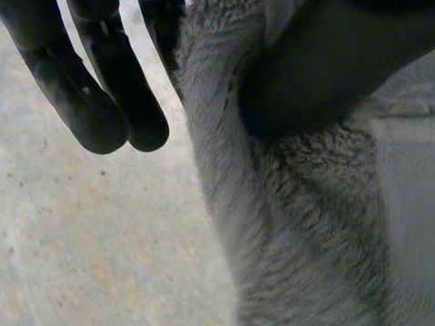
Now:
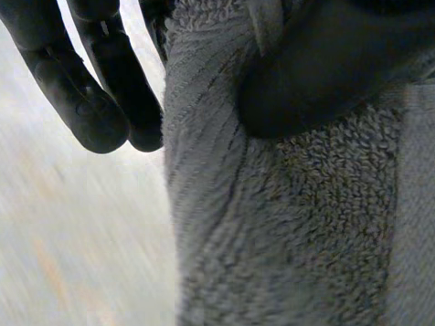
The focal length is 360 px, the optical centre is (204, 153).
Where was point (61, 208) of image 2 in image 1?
[106, 208]
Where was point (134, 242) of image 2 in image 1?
[175, 241]
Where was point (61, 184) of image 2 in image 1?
[104, 185]
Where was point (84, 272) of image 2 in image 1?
[129, 269]
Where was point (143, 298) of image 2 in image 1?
[185, 294]
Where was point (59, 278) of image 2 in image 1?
[107, 274]
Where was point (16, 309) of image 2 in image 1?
[70, 302]
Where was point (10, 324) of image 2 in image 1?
[65, 316]
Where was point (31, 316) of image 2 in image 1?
[83, 309]
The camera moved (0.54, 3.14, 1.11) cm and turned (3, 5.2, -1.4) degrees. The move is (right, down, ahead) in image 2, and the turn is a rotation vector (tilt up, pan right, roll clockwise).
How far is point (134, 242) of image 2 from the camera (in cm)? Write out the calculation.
Match in image 1: (175, 241)
Lens distortion: small
With the camera's turn undone = (175, 241) rotated by (-3, -5.2, 1.4) degrees = (139, 261)
Disparity in y = 261 − 242 = 19 px
Pixels from centre = 261 − 153 = 108 px
Depth = (focal length × move down − pixels from centre × move ahead) ÷ disparity = (360 × 3.14 − 108 × 1.11) ÷ 19 = (1130.4 − 119.88) ÷ 19 = 1010.52 ÷ 19 = 53.2 cm
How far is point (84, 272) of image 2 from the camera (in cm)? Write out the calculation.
Match in image 1: (129, 269)
Lens distortion: small
With the camera's turn undone = (129, 269) rotated by (-3, -5.2, 1.4) degrees = (89, 291)
Disparity in y = 291 − 272 = 19 px
Pixels from centre = 291 − 153 = 138 px
Depth = (focal length × move down − pixels from centre × move ahead) ÷ disparity = (360 × 3.14 − 138 × 1.11) ÷ 19 = (1130.4 − 153.18) ÷ 19 = 977.22 ÷ 19 = 51.4 cm
